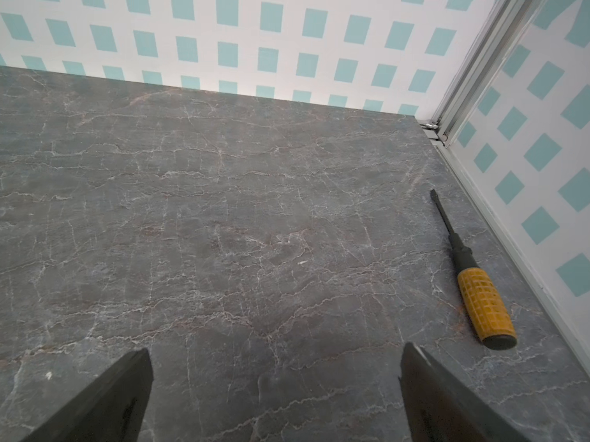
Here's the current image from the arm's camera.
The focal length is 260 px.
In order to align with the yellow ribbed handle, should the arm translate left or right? right
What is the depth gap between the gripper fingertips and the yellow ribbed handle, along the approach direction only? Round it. ~8cm
